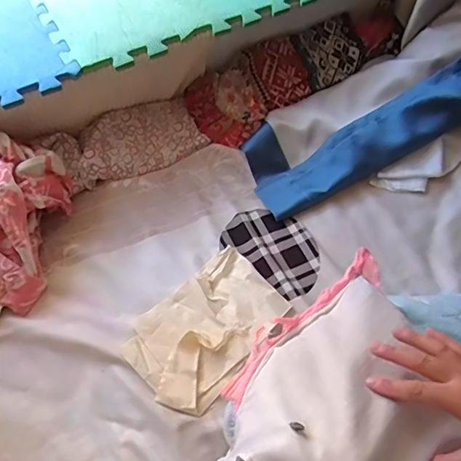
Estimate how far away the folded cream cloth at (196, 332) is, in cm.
77.5
